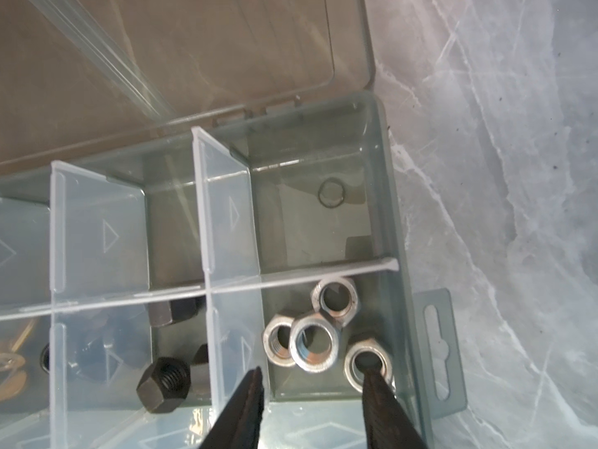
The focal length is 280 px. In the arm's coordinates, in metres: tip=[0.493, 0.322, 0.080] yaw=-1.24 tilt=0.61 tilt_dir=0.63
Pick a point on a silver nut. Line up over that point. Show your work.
Silver nut: pixel (367, 345)
Going straight down, the gripper lands at: (326, 346)
Error right in the picture ≈ 0.020 m
Error up in the picture ≈ 0.000 m
Picture right, in the arm's axes = (cos(yaw), sin(yaw)) = (cos(-1.24), sin(-1.24)) = (0.325, -0.946)
Picture up, in the arm's axes = (-sin(yaw), cos(yaw)) = (0.946, 0.325)
Move = error right × picture right + error up × picture up = 0.020 × (0.325, -0.946) + 0.000 × (0.946, 0.325) = (0.007, -0.019) m
Target = tip + move = (0.493, 0.322) + (0.007, -0.019) = (0.500, 0.303) m
Length of the move = √(0.007² + (-0.019)²) = 0.02025 m
Lined up before the move (within 0.02 m)? 0.02025 ≥ 0.02, so no
